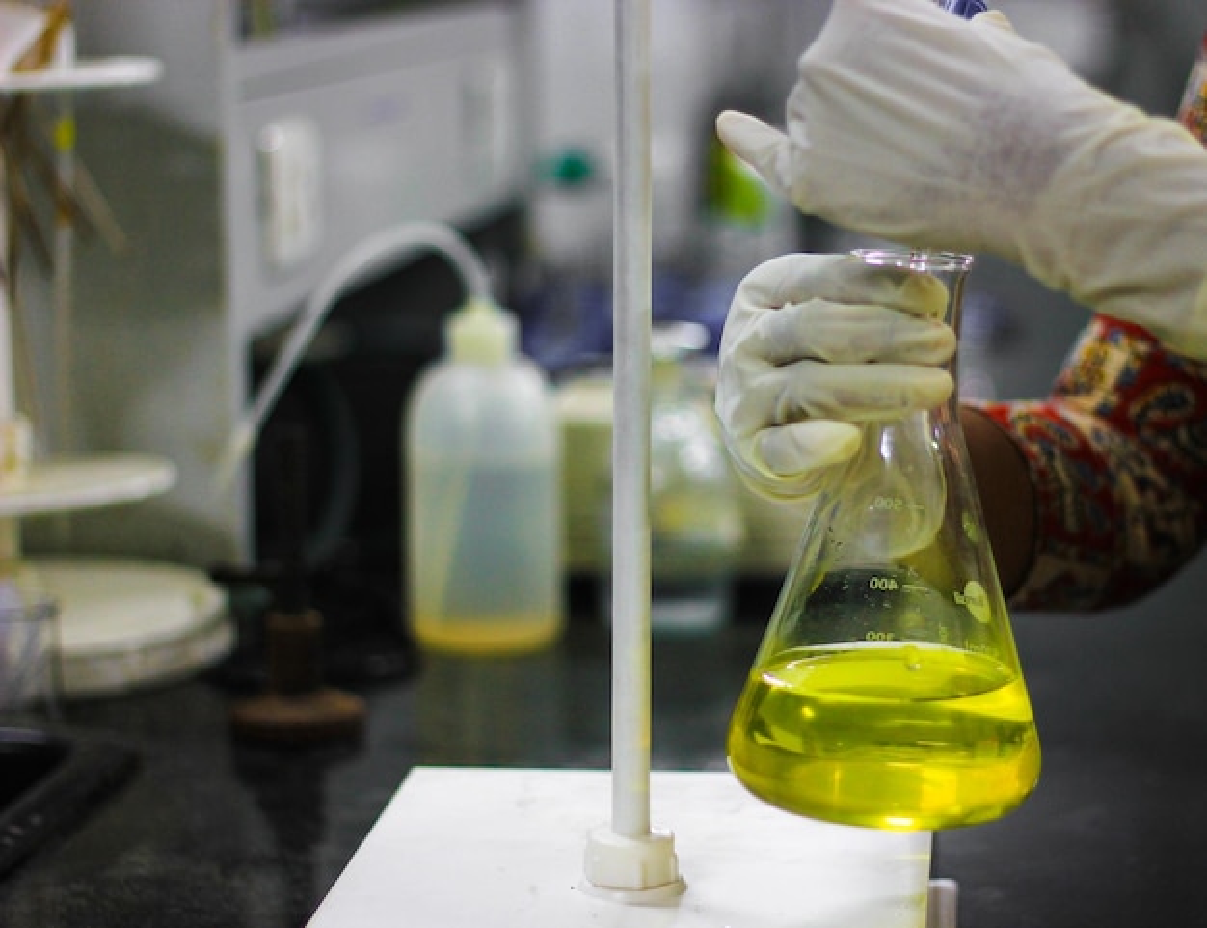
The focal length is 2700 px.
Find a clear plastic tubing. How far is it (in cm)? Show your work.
Pixel: (326, 298)
Endpoints: (218, 462), (442, 224)
Span in pixels = sqrt((442 - 218)**2 + (462 - 224)**2) = 327 px
Real span ~ 17.8 cm
Distance = focal length * real span / span in pixels = 2700 * 17.8 / 327 = 147.0 cm
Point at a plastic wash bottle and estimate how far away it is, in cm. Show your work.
Pixel: (484, 492)
Endpoints: (481, 300), (484, 651)
Span in pixels = sqrt((484 - 481)**2 + (651 - 300)**2) = 351 px
Real span ~ 18.1 cm
Distance = focal length * real span / span in pixels = 2700 * 18.1 / 351 = 139.2 cm
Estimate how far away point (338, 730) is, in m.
1.213
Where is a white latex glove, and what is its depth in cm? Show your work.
Pixel: (824, 363)
Endpoints: (731, 452), (922, 274)
Span in pixels = sqrt((922 - 731)**2 + (452 - 274)**2) = 261 px
Real span ~ 8.1 cm
Distance = focal length * real span / span in pixels = 2700 * 8.1 / 261 = 83.8 cm
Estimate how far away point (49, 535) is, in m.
1.430
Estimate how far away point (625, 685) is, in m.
0.876
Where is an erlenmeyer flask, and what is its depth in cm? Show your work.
Pixel: (895, 639)
Endpoints: (872, 824), (930, 257)
Span in pixels = sqrt((930 - 872)**2 + (824 - 257)**2) = 570 px
Real span ~ 18.3 cm
Distance = focal length * real span / span in pixels = 2700 * 18.3 / 570 = 86.7 cm
